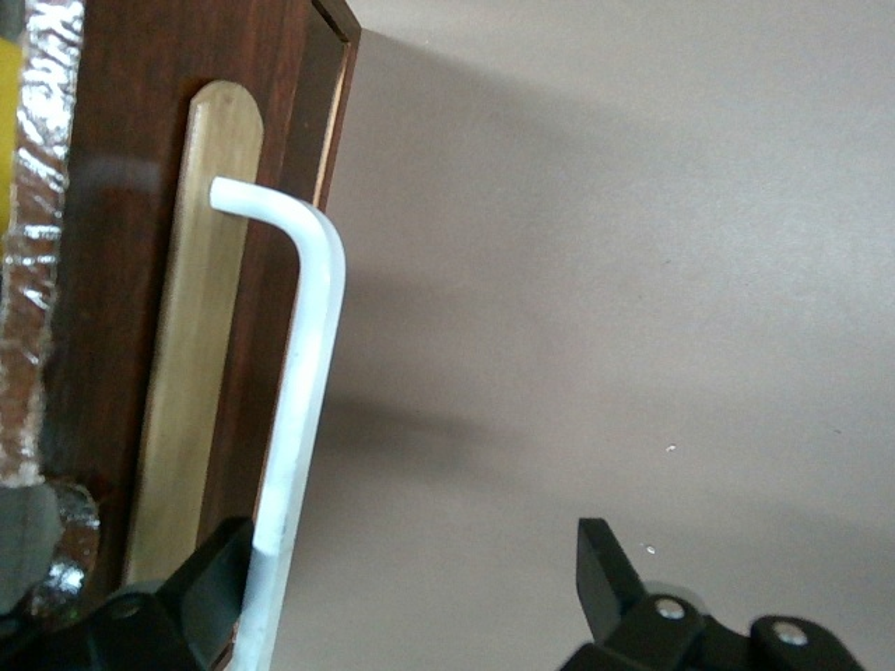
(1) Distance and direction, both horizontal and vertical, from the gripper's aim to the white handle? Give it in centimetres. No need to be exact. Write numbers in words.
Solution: two centimetres left, then eight centimetres up
